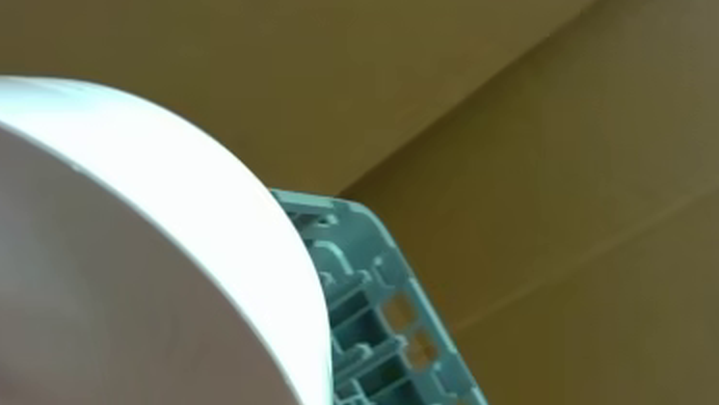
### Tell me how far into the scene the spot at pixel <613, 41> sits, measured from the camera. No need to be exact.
roughly 62 cm

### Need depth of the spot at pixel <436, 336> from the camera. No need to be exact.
roughly 48 cm

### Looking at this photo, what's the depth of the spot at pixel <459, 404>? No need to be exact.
roughly 46 cm

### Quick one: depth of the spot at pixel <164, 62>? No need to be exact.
roughly 34 cm

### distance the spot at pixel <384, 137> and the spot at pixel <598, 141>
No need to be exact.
roughly 21 cm

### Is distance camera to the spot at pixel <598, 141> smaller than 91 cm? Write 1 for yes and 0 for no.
1

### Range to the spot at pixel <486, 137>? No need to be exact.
roughly 67 cm

